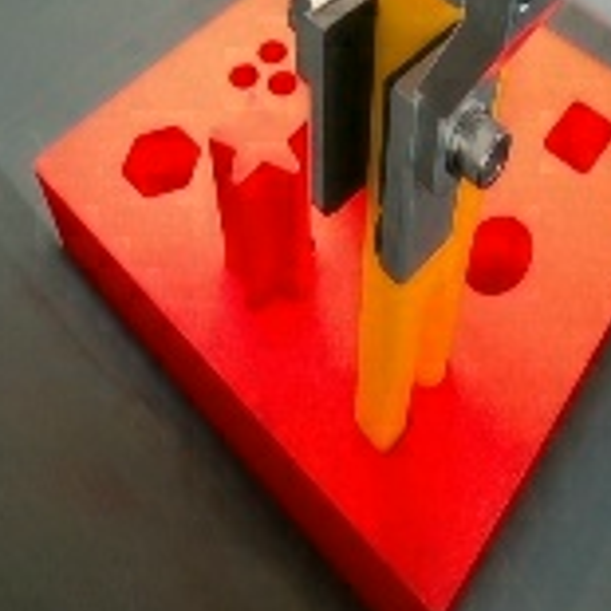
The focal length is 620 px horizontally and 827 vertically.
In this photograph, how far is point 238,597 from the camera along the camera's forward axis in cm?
19.8

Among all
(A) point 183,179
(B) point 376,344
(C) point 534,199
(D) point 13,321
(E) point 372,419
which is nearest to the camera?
(B) point 376,344

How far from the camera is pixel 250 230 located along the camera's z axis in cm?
22.1

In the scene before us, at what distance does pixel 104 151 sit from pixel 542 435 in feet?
0.690

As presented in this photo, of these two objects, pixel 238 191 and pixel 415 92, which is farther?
pixel 238 191

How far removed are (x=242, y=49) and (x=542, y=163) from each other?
15.5cm

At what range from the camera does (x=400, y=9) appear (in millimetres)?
123

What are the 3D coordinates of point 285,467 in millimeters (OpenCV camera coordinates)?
(-7, 45, 226)

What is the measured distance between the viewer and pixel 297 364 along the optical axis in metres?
0.234

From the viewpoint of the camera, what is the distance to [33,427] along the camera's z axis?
201 millimetres

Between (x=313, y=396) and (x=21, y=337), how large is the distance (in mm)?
111

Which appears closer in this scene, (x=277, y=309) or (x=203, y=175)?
(x=277, y=309)

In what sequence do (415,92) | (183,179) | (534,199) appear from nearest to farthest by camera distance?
(415,92) → (534,199) → (183,179)

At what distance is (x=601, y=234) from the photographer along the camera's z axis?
0.260m

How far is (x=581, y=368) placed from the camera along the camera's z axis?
0.230 metres

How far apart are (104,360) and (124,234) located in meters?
0.041

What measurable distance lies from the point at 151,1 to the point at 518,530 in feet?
1.139

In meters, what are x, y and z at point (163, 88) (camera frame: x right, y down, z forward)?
(-0.069, -0.079, 0.309)

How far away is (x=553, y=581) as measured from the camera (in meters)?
0.240

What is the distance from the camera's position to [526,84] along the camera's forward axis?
307 millimetres

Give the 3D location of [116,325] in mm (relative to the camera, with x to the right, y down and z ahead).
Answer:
(-87, 7, 289)

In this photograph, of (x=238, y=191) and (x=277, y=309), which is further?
(x=277, y=309)

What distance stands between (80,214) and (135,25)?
7.22 inches
